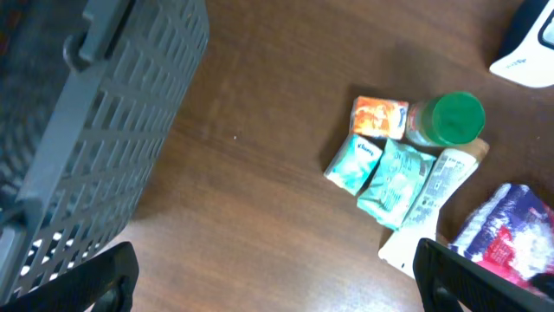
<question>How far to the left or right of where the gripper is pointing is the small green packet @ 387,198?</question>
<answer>right 0.150 m</answer>
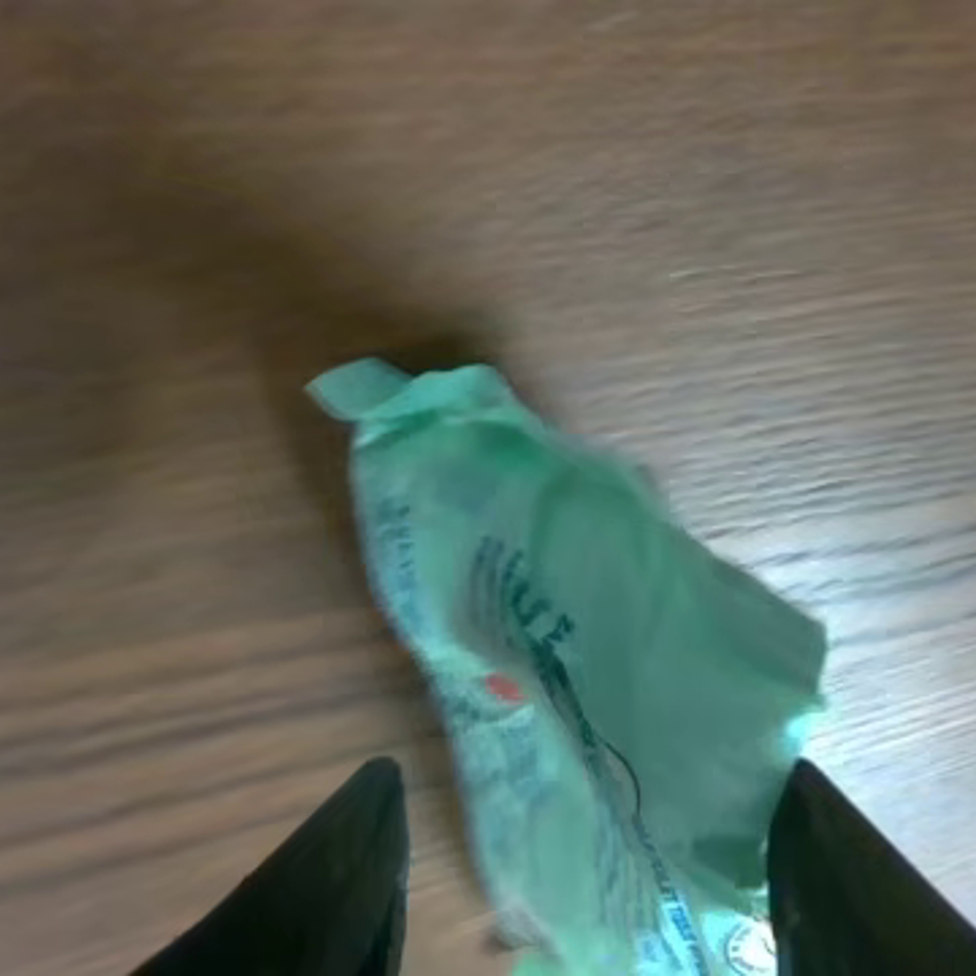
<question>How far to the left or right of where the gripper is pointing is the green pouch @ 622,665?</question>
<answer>right 0.005 m</answer>
